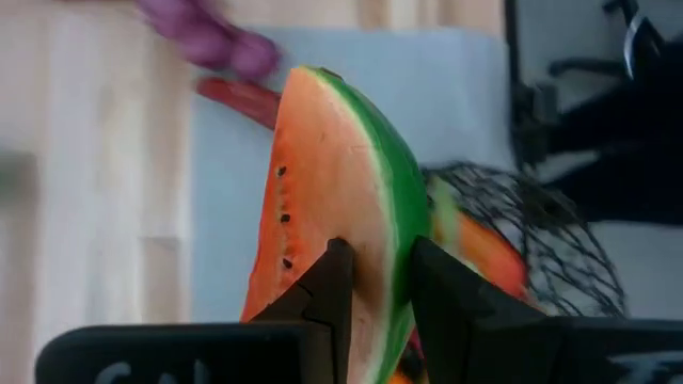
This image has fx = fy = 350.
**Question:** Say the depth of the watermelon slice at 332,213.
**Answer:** 11 centimetres

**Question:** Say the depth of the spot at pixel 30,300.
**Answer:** 33 centimetres

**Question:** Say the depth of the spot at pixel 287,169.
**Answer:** 12 centimetres

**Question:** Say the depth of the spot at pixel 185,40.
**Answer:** 32 centimetres

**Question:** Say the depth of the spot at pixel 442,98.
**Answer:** 41 centimetres

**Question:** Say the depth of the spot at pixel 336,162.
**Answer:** 10 centimetres

